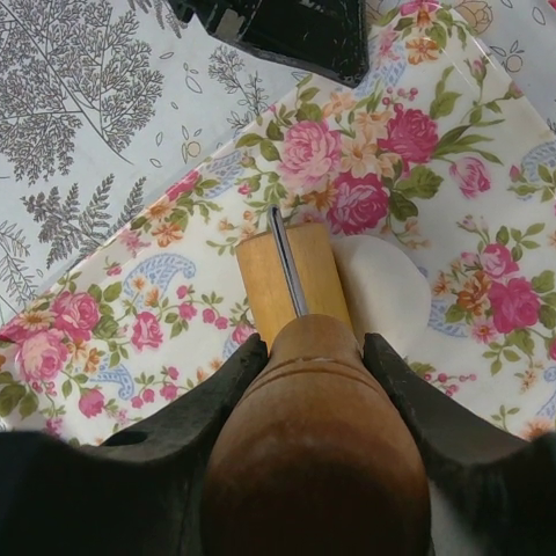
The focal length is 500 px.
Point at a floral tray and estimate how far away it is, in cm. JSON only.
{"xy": [417, 159], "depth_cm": 23.5}
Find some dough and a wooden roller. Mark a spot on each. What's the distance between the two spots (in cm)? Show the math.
Dough: pixel (383, 283), depth ≈ 23.2 cm
Wooden roller: pixel (315, 487), depth ≈ 6.8 cm
Gap across the image ≈ 4.1 cm
Depth gap = 23.2 - 6.8 = 16.4 cm
Distance = sqrt(gap across the image^2 + depth gap^2) = sqrt(4.1^2 + 16.4^2) = 16.9 cm
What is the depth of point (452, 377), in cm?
23.7
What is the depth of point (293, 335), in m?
0.138
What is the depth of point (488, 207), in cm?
23.2
